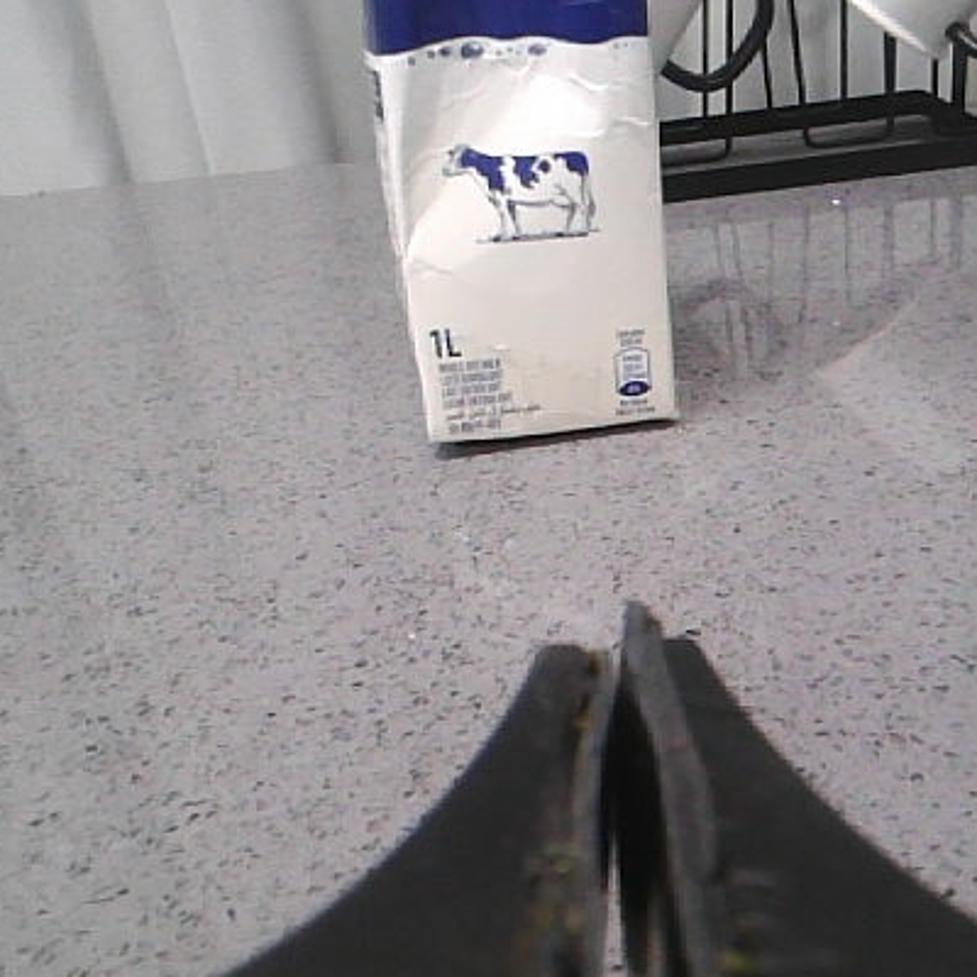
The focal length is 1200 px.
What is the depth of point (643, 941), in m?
0.118
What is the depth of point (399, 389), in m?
0.405
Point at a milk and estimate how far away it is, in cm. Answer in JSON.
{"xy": [501, 15], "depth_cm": 30.3}
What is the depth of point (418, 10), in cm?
30.1
